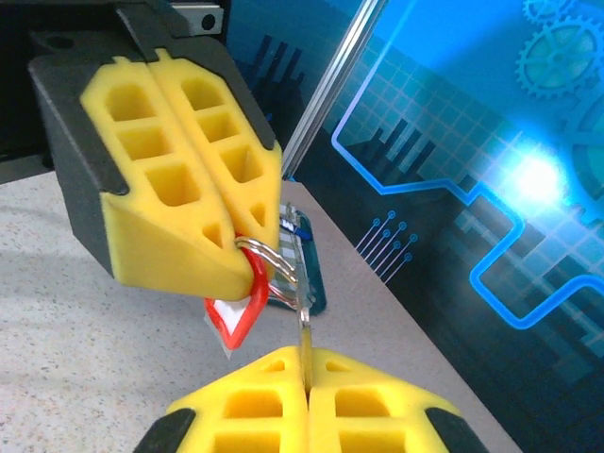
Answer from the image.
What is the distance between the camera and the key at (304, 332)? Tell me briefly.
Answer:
0.081 metres.
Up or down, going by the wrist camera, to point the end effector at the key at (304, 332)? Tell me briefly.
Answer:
That's a move up.
